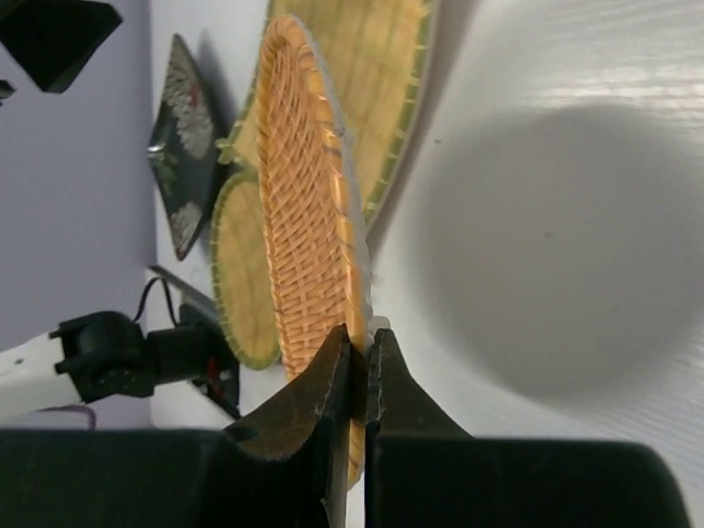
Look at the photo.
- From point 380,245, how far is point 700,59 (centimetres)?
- 20.1 centimetres.
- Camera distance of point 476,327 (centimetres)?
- 26.5 centimetres.
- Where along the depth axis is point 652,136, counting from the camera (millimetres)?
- 182 millimetres.
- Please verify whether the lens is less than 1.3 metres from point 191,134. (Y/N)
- Y.
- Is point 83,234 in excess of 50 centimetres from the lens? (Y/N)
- Y.
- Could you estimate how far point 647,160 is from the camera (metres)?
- 0.185 metres.
